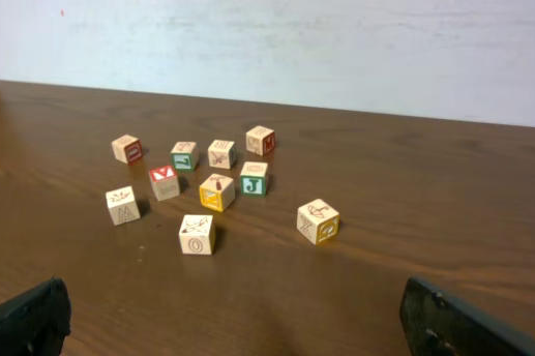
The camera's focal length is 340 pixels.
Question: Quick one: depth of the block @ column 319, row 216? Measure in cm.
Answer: Roughly 33 cm.

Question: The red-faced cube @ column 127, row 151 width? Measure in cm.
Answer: Roughly 4 cm.

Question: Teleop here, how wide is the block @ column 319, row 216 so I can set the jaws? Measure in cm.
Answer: Roughly 4 cm.

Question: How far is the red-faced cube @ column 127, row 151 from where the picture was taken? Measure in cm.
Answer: Roughly 49 cm.

